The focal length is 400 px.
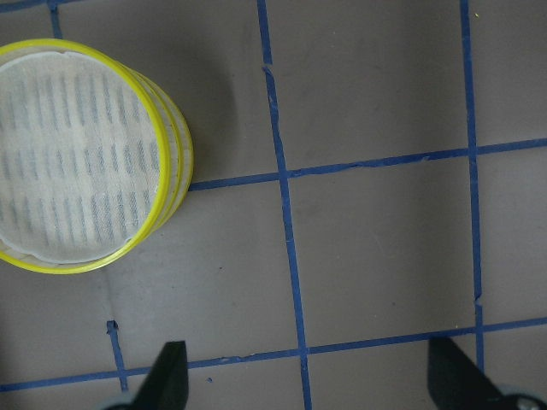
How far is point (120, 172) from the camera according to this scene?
408mm

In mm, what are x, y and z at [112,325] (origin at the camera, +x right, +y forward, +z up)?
(-215, 525, -160)

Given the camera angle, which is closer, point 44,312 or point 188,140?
point 188,140

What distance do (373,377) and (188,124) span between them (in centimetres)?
41.4

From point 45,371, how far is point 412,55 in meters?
0.62

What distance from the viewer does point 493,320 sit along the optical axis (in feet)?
1.73

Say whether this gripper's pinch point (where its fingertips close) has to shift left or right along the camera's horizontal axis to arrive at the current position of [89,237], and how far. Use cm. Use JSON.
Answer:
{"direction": "left", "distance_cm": 20.7}

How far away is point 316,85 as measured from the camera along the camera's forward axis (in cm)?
47.9

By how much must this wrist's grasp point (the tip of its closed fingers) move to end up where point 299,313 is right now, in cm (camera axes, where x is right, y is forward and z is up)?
(2.0, 36.3, -8.5)

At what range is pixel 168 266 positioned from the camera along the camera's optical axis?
512 mm

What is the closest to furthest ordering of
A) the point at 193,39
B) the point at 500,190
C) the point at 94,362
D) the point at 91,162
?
the point at 91,162, the point at 193,39, the point at 500,190, the point at 94,362

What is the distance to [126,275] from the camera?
1.686 ft

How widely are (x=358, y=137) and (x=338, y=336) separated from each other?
0.26m

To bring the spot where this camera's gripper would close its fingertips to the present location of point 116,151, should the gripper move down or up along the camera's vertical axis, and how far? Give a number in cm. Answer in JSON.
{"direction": "up", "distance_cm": 11.2}

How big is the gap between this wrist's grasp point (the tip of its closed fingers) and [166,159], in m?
0.26

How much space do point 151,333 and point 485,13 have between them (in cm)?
57.5

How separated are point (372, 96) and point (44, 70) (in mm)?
354

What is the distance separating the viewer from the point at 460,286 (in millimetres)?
520

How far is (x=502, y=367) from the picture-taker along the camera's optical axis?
0.54 m

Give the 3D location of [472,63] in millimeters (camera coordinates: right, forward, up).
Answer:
(236, 476, 170)

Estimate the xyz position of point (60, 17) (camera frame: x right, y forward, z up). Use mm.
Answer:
(-252, 463, 220)

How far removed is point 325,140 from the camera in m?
0.49

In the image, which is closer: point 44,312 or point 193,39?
point 193,39

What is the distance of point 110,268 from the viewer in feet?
1.68

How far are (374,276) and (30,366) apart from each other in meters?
0.48

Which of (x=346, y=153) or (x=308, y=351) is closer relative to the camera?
(x=346, y=153)

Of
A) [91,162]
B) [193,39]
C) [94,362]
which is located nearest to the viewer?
[91,162]
